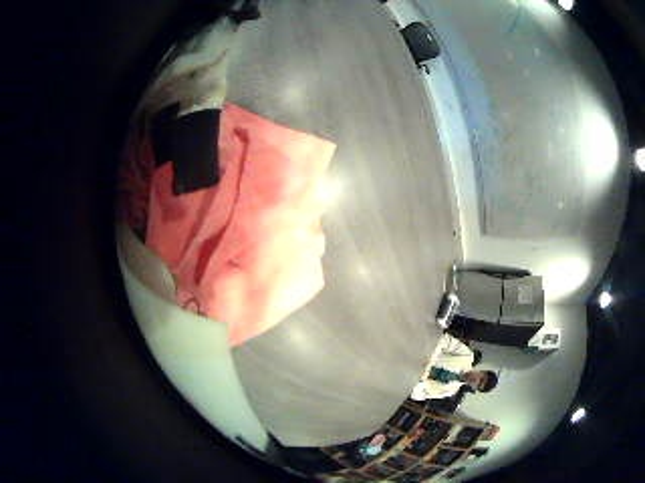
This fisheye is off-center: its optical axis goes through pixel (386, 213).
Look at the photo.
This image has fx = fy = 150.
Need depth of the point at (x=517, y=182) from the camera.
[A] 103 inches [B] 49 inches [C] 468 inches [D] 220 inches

B

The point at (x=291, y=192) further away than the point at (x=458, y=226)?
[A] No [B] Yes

A

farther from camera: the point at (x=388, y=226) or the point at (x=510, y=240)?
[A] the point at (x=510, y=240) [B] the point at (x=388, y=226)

A

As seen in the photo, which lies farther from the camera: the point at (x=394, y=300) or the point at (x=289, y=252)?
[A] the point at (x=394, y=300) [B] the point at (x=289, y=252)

A

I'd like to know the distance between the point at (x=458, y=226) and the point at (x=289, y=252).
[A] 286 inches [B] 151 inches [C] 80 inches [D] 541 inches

C

